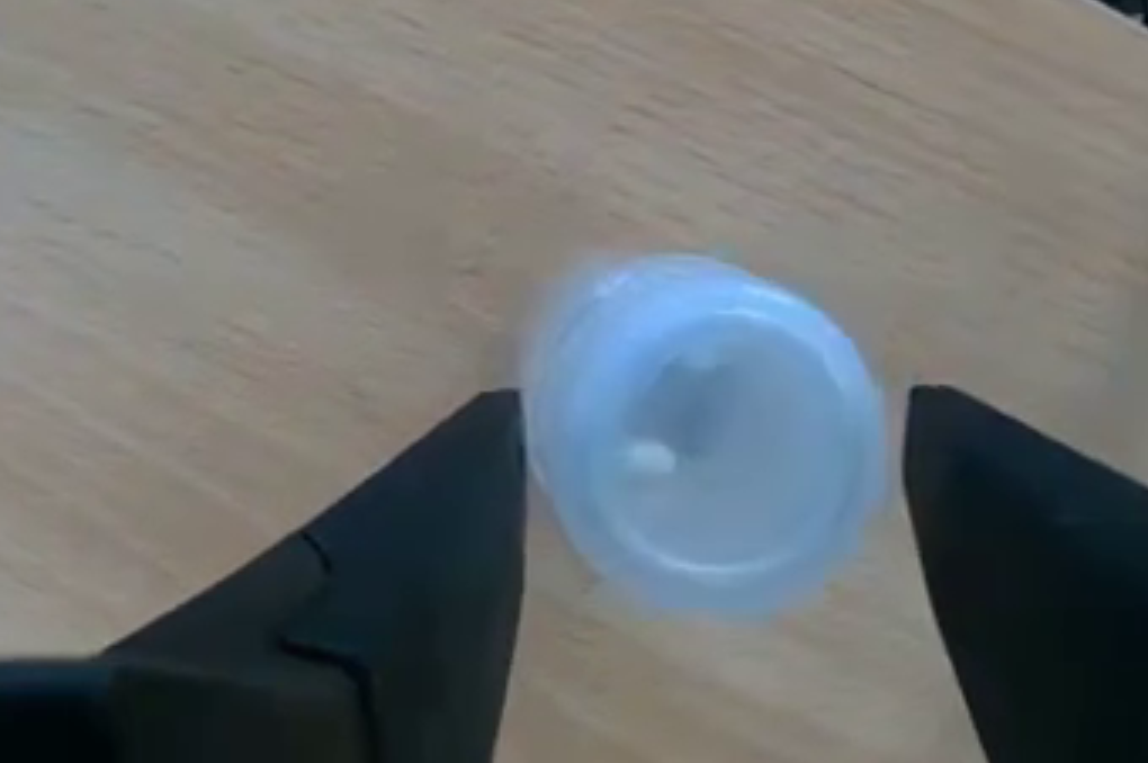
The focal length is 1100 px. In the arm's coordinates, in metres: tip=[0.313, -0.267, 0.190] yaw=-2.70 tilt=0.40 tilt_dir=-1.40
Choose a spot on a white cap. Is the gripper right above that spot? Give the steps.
White cap: pixel (700, 393)
Spot straight below the gripper: (712, 415)
Gap right in the picture ≈ -0.001 m
Gap up in the picture ≈ 0.002 m
Picture right, in the arm's axes = (cos(yaw), sin(yaw)) = (cos(-2.70), sin(-2.70)) = (-0.904, -0.427)
Picture up, in the arm's axes = (-sin(yaw), cos(yaw)) = (0.427, -0.904)
Move = gap right × picture right + gap up × picture up = -0.001 × (-0.904, -0.427) + 0.002 × (0.427, -0.904) = (0.002, -0.001) m
New position = tip + move = (0.313, -0.267) + (0.002, -0.001) = (0.315, -0.268) m
Distance to move = √(0.002² + (-0.001)²) = 0.002 m
Lined up (within 0.02 m)? 0.002 < 0.02, so yes
